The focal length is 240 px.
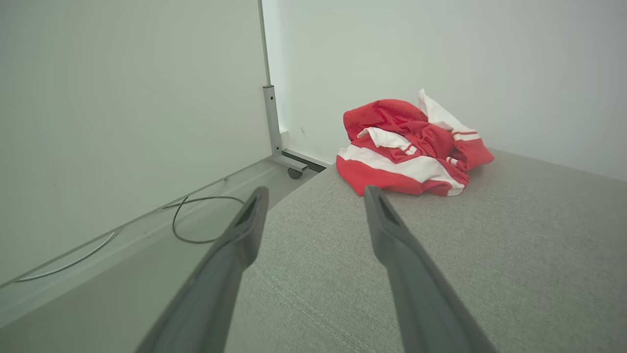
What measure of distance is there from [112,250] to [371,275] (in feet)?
2.825

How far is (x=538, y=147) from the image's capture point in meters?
0.558

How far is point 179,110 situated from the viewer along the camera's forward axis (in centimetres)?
71.0

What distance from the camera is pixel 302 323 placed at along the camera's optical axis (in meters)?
0.244

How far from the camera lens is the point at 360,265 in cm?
27.1

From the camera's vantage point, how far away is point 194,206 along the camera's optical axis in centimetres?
94.0

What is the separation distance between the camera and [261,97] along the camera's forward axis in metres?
0.907

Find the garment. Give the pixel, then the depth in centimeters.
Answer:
[411,156], 35.6 centimeters

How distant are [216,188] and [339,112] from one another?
1.941 ft

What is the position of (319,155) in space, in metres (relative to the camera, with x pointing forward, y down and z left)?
(1.024, -0.140, -0.022)

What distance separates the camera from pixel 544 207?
0.993ft

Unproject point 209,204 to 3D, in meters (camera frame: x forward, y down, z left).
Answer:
(0.969, 0.066, 0.428)

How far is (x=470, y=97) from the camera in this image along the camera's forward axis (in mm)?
606

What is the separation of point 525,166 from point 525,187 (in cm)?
7.7

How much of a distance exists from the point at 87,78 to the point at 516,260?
2.871ft

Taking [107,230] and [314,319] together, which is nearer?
[314,319]

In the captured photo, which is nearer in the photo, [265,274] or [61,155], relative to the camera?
[265,274]

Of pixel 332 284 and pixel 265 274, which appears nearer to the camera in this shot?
pixel 332 284
